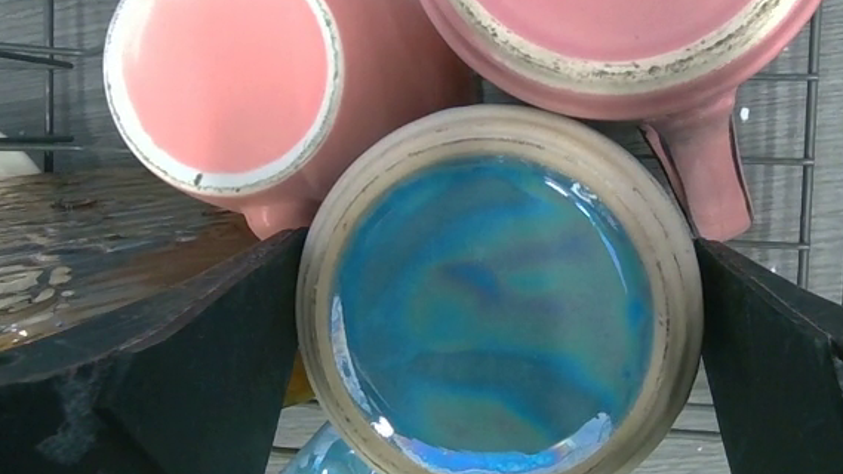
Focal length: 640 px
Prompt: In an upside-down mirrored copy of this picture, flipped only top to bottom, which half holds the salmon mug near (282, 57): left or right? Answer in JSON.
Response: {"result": "left"}

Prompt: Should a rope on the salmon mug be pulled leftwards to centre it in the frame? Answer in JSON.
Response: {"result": "no"}

